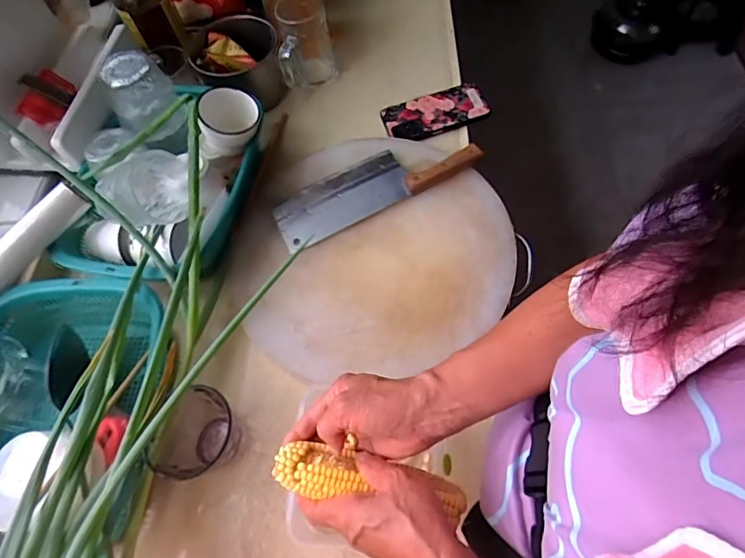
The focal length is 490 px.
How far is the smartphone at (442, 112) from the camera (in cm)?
77.6
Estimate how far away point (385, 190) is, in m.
0.666
